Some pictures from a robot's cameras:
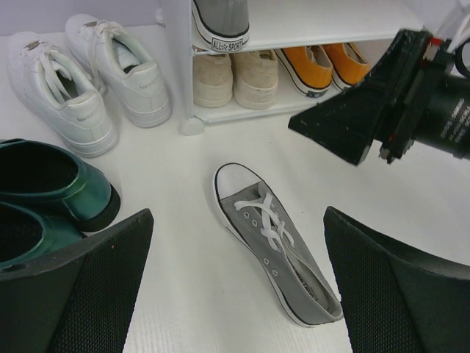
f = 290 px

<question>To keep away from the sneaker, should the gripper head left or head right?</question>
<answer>right</answer>
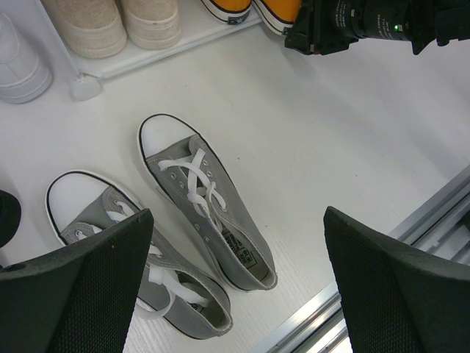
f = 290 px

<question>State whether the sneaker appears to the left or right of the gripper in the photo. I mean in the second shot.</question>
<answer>left</answer>
